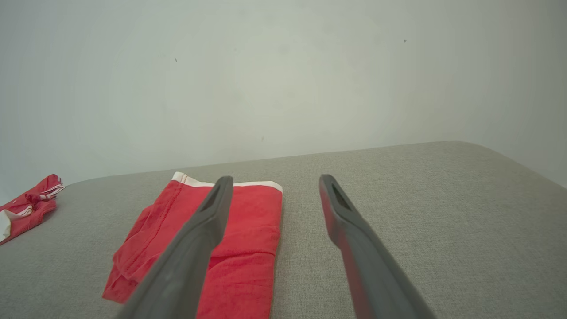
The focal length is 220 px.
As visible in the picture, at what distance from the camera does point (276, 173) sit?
407 millimetres

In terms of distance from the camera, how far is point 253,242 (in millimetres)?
226

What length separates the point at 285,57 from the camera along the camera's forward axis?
53.9cm

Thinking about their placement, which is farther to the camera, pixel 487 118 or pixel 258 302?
pixel 487 118

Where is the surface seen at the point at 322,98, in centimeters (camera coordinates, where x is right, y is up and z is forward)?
(10.4, 20.8, 57.3)

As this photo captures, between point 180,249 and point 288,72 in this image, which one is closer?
point 180,249

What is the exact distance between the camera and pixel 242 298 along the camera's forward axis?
0.186 m

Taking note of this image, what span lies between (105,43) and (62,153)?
44.3 cm

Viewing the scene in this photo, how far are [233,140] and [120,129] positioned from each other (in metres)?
0.367

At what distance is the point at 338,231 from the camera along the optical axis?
0.085 m

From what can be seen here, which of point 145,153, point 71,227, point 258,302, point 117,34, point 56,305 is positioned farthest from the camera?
point 145,153

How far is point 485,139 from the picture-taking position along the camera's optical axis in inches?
22.60

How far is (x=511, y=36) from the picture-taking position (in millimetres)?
465

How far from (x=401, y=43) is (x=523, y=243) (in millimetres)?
482

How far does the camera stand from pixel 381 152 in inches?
17.14

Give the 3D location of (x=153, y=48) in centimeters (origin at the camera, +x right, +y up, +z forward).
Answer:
(-34.2, 33.7, 55.8)

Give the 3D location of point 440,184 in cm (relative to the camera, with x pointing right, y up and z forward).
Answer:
(22.5, -1.2, 30.6)

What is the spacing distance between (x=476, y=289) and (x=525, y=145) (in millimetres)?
661

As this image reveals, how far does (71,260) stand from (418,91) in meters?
0.755

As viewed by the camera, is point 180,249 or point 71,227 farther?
point 71,227

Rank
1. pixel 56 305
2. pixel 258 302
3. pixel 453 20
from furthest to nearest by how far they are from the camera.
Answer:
pixel 453 20
pixel 56 305
pixel 258 302

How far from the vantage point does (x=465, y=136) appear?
1.893 ft

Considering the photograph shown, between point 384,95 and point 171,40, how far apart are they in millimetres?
565
